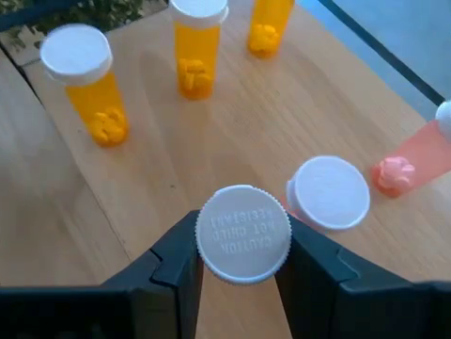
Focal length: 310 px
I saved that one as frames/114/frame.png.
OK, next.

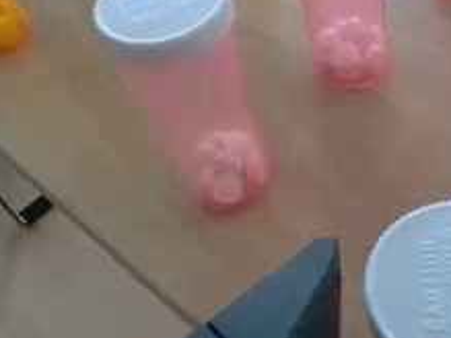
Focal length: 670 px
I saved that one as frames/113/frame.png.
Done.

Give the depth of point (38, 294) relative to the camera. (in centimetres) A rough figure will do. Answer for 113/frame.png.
Point (38, 294) sits about 36 cm away.
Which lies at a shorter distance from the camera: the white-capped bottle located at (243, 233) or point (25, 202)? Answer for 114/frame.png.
The white-capped bottle located at (243, 233) is closest.
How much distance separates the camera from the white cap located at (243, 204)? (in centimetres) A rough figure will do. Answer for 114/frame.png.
Looks like 9 cm.
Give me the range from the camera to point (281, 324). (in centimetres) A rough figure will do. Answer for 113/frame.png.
About 8 cm from the camera.
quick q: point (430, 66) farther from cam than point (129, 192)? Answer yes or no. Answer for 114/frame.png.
Yes
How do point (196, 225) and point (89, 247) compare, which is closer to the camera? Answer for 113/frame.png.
Point (196, 225) sits closer.
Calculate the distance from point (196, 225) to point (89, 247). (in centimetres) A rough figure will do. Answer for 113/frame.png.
20 cm
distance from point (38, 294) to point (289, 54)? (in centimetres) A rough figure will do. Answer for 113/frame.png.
approx 21 cm
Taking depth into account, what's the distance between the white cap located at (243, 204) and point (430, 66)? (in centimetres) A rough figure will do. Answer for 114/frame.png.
Roughly 196 cm in a straight line.
